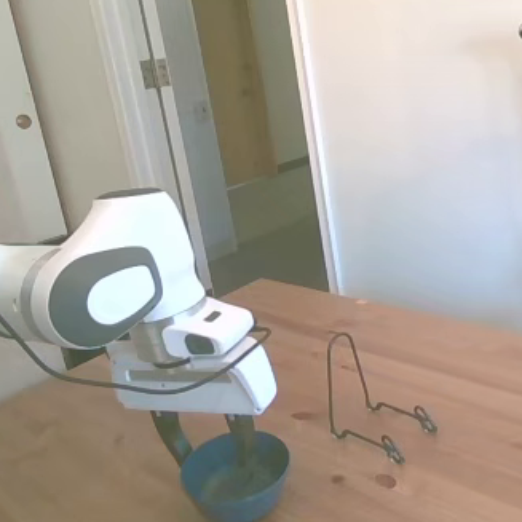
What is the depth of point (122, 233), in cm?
60.1
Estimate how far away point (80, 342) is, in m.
0.558
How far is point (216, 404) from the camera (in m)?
0.676
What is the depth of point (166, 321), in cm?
64.1
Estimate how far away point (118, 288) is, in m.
0.573
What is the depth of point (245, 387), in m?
0.646
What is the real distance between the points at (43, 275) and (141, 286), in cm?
8.3
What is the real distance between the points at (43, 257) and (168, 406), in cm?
22.9
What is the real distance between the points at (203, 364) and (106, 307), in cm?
13.4
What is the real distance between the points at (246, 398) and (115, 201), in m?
0.240
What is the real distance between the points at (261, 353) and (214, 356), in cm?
5.0
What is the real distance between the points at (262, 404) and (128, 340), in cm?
18.0
